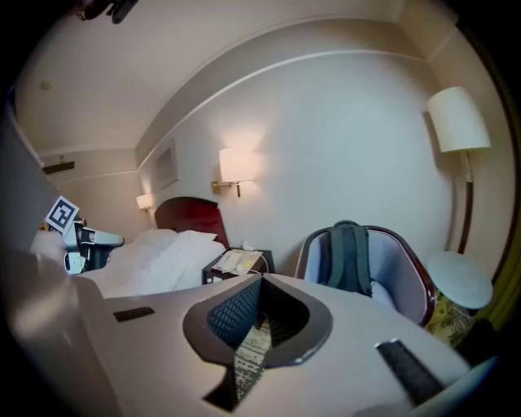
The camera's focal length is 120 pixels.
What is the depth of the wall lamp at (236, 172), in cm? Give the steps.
Actual span ≈ 24.0 cm
Edge pixels: (220, 170), (252, 175)
Span in pixels = sqrt((252 - 220)^2 + (175 - 170)^2) = 32 px
Distance from the camera = focal length * actual span / span in pixels = 120 * 24.0 / 32 = 90.0 cm
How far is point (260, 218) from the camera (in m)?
1.113
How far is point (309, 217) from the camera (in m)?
0.933
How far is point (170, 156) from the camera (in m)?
1.453
